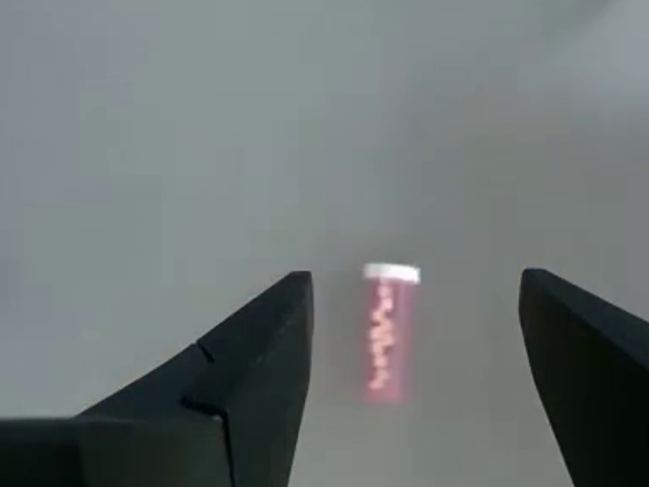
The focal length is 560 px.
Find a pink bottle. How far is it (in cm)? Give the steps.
Location: (387, 328)
Edge pixels: (392, 264), (392, 402)
Apparent size = 402 - 264 = 138 px
True size ≈ 6.6 cm
Depth = focal length * true size / apparent size = 560 * 6.6 / 138 = 26.8 cm
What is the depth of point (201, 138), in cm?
28.3
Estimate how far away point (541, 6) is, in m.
0.347
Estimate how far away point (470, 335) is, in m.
0.285
